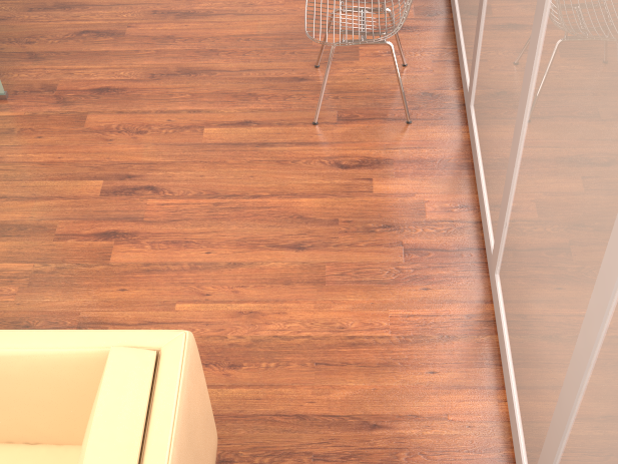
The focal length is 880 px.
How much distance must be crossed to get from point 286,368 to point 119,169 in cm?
136

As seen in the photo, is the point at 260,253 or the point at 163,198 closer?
the point at 260,253

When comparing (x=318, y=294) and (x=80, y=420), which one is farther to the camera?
(x=318, y=294)

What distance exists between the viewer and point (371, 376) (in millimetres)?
3220

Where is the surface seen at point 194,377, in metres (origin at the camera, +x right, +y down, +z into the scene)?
(-0.32, 0.40, 2.43)

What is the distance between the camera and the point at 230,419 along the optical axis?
3114mm

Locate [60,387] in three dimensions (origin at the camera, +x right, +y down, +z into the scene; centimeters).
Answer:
(-70, 43, 245)

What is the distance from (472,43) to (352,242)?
112cm

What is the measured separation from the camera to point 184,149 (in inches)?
163

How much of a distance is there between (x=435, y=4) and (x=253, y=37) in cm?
101

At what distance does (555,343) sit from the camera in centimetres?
241

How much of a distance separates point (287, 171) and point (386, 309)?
896mm

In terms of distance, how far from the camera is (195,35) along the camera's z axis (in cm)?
477

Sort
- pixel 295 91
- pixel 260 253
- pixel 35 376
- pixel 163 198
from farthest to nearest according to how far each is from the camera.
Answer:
pixel 295 91 → pixel 163 198 → pixel 260 253 → pixel 35 376

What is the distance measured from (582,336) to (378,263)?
1.55 meters

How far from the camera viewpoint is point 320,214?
3806 mm

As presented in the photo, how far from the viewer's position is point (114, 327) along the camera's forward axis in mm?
3423

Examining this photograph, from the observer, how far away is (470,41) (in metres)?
4.14

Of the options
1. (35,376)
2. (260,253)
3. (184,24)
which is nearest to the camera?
(35,376)

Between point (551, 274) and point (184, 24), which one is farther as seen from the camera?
point (184, 24)

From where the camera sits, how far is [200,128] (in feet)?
13.9

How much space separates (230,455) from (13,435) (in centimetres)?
75

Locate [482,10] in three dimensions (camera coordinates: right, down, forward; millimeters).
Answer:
(720, -916, 3724)
